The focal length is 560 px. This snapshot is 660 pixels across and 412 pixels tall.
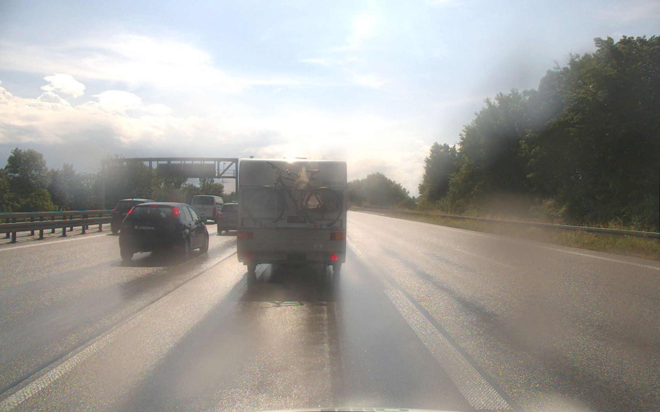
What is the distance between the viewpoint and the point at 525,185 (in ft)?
127

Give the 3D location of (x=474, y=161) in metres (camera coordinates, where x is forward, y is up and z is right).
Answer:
(43.02, 3.02, 10.79)

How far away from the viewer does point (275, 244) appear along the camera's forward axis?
10.6m

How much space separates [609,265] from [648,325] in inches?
312

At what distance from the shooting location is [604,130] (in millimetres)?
25936

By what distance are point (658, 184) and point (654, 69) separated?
4.81 meters

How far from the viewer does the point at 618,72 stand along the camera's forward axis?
2407 cm

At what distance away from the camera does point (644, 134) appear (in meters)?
24.5

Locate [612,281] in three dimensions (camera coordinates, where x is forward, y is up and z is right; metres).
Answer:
(11.37, -1.53, 5.68)

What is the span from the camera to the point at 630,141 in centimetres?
2533

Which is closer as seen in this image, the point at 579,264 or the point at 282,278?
the point at 282,278

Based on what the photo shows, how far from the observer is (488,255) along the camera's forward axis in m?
17.1

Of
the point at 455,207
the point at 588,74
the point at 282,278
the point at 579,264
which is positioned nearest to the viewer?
the point at 282,278

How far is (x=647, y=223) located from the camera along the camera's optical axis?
2205 centimetres

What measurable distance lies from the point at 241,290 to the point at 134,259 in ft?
19.5

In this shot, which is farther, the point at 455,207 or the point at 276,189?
the point at 455,207

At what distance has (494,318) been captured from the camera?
758 cm

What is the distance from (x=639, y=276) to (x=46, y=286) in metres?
12.1

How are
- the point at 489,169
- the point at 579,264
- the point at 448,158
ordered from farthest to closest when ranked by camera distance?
the point at 448,158 → the point at 489,169 → the point at 579,264

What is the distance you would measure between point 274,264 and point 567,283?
5.85m

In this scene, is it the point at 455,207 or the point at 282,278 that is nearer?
the point at 282,278

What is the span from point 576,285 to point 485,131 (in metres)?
33.6

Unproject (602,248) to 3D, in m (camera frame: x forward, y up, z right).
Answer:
(20.09, -1.58, 9.65)
